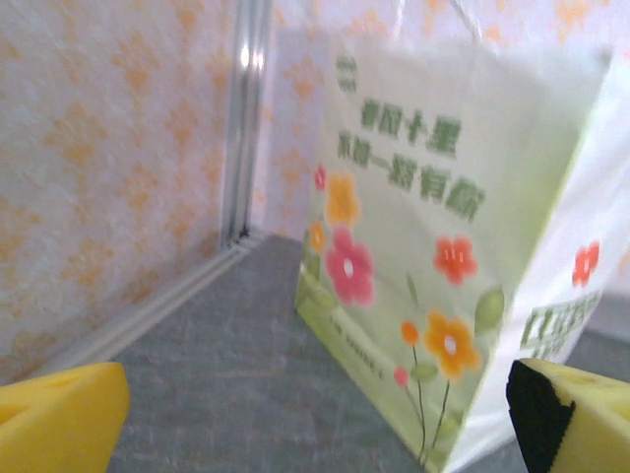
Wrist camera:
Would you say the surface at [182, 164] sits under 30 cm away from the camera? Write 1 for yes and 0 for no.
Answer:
0
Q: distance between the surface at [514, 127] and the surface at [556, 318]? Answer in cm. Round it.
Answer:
roughly 12 cm
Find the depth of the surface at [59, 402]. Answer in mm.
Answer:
It's 73 mm away.
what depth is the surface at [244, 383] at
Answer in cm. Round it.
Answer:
Approximately 31 cm.
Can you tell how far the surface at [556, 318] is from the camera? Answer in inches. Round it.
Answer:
Approximately 9 in.
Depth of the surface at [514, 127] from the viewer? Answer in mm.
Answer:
Around 186 mm.
